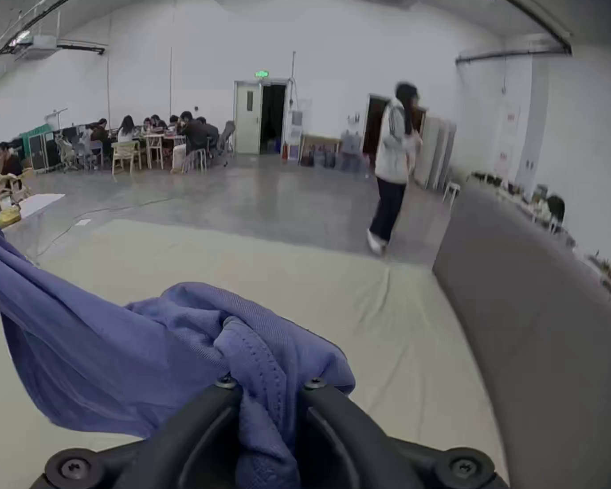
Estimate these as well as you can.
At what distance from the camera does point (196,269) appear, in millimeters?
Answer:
1009 millimeters
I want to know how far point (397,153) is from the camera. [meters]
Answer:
2.070 meters
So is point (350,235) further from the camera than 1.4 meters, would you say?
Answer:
Yes
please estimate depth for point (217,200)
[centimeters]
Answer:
333.2 centimeters
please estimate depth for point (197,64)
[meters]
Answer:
5.324 meters
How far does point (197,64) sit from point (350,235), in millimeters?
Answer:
6336 millimeters
